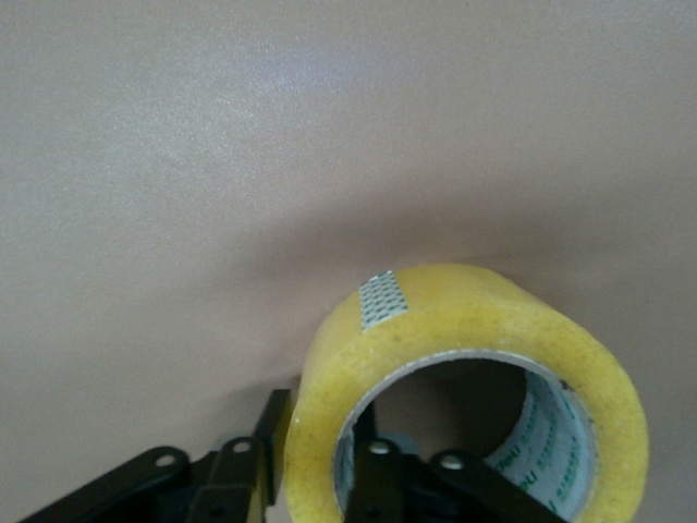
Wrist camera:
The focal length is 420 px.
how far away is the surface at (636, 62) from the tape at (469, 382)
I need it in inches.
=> Approximately 5.3 in
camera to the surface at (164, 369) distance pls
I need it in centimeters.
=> Approximately 17.5 cm
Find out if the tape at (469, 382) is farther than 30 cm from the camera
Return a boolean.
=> False
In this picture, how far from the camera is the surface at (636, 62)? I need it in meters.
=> Approximately 0.148 m
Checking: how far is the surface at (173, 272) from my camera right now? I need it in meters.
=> Approximately 0.167 m
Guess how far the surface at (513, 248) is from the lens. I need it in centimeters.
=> Approximately 16.2 cm
